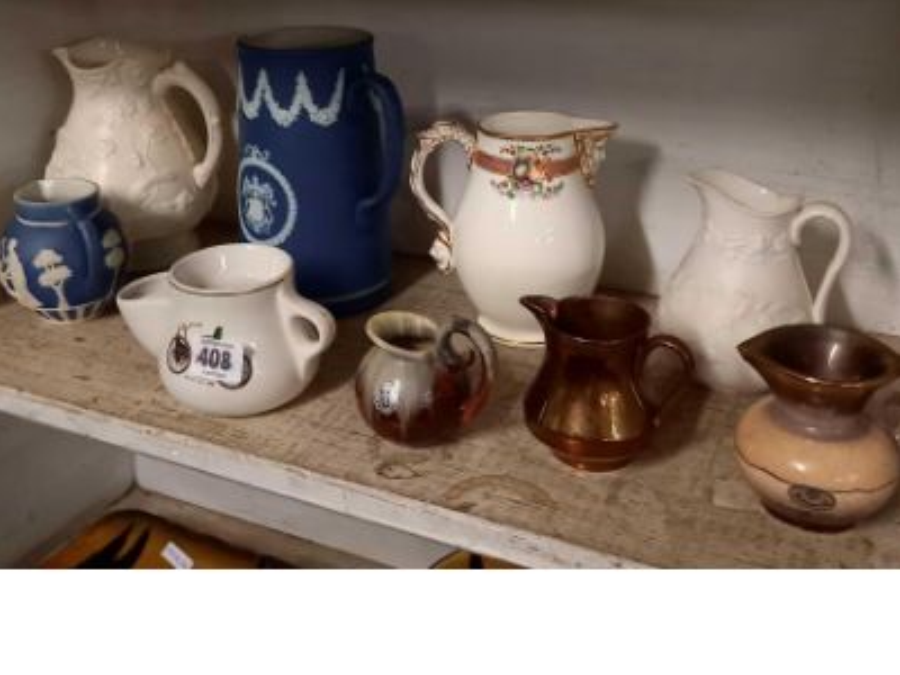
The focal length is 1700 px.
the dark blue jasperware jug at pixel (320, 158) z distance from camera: 1.31 metres
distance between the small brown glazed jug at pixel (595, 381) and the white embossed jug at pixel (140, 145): 0.47 metres
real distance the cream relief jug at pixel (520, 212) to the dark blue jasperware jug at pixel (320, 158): 0.16 metres
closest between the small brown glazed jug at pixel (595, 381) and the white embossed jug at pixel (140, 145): The small brown glazed jug
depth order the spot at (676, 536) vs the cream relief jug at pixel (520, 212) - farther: The cream relief jug at pixel (520, 212)
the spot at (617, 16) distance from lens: 1.34 metres
